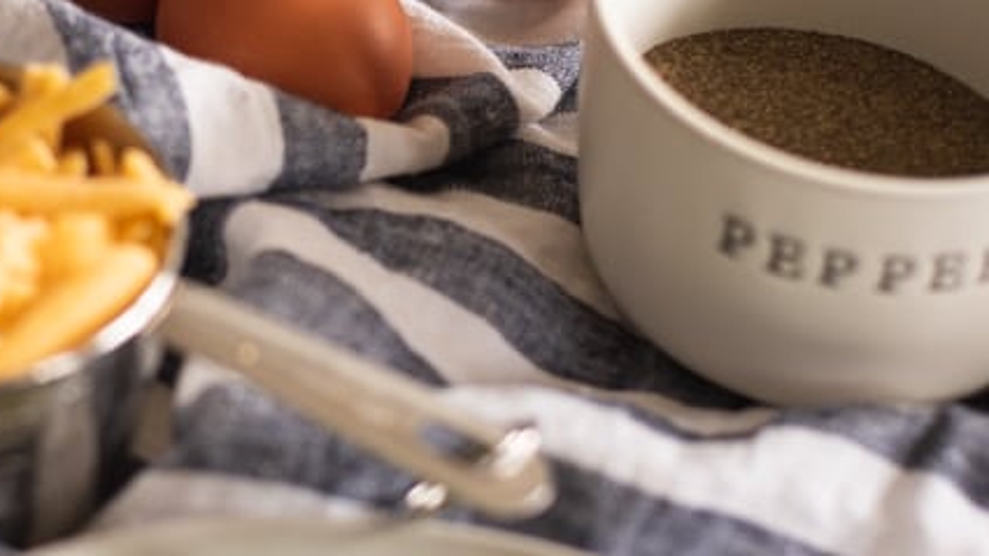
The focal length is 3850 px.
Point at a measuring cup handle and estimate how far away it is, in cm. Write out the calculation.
Position in the image: (366, 403)
Endpoints: (171, 305), (552, 496)
Apparent span = sqrt((552 - 171)^2 + (496 - 305)^2) = 426 px
Actual span ≈ 6.8 cm
Depth = focal length * actual span / apparent span = 3850 * 6.8 / 426 = 61.5 cm
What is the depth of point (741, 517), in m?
0.633
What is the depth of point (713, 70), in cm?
68.6
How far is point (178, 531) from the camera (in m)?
0.608
